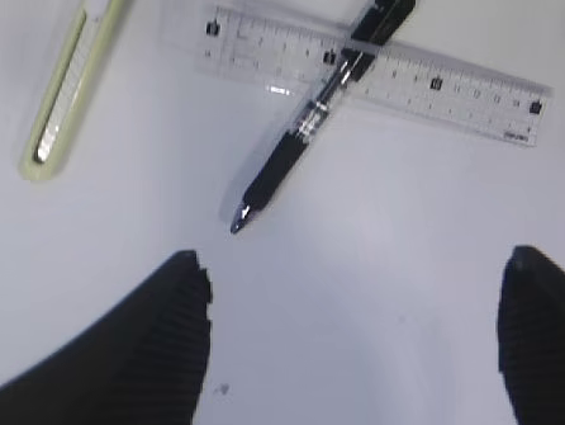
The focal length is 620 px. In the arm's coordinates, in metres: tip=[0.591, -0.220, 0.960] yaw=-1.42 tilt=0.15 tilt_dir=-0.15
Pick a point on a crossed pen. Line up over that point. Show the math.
Crossed pen: pixel (319, 103)
Spot straight below the gripper: (328, 93)
Error right in the picture ≈ -0.004 m
Error up in the picture ≈ -0.004 m
Picture right, in the arm's axes = (cos(yaw), sin(yaw)) = (cos(-1.42), sin(-1.42)) = (0.150, -0.989)
Picture up, in the arm's axes = (-sin(yaw), cos(yaw)) = (0.989, 0.150)
Move = error right × picture right + error up × picture up = -0.004 × (0.150, -0.989) + (-0.004) × (0.989, 0.150) = (-0.005, 0.003) m
Target = tip + move = (0.591, -0.220) + (-0.005, 0.003) = (0.586, -0.217) m
Distance to move = √((-0.005)² + 0.003²) = 0.006 m
Lined up to begin with (within 0.02 m)? 0.006 < 0.02, so yes
